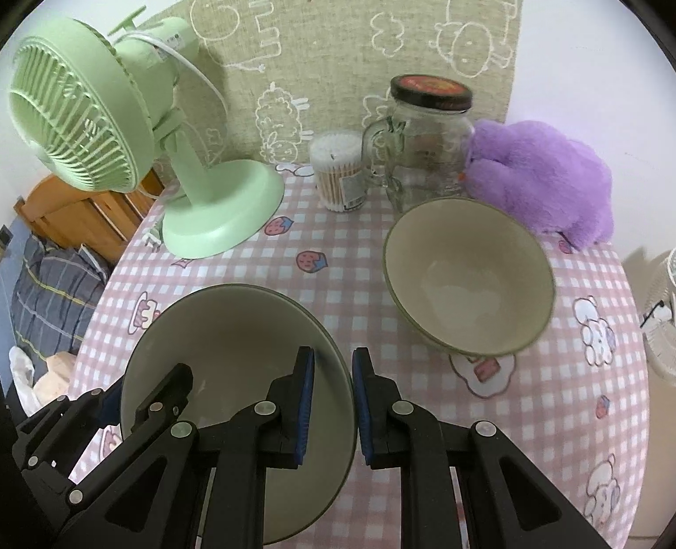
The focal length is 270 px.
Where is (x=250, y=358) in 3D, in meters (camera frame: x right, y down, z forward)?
(-0.047, 0.045, 0.134)

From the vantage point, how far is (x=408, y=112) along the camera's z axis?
189mm

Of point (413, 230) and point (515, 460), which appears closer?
point (515, 460)

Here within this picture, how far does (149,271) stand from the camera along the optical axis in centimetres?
27.7

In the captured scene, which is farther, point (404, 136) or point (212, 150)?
point (212, 150)

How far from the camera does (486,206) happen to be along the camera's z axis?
18.9 centimetres

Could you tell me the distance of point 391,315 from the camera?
8.69 inches

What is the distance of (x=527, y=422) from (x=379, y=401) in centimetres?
17.5

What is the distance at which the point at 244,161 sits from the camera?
0.341m

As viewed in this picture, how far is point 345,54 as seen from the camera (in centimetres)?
22.6

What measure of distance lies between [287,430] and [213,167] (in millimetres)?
378

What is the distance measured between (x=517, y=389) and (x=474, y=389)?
0.041 meters

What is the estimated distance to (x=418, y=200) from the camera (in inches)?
9.88

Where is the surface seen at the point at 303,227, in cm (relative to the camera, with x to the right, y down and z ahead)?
(-3.7, -5.0, 28.6)

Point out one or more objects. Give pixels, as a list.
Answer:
- glass jar (426, 147)
- checked tablecloth (567, 426)

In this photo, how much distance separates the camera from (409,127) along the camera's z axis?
0.198 meters

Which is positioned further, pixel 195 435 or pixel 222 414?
pixel 222 414

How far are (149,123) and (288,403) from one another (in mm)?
203
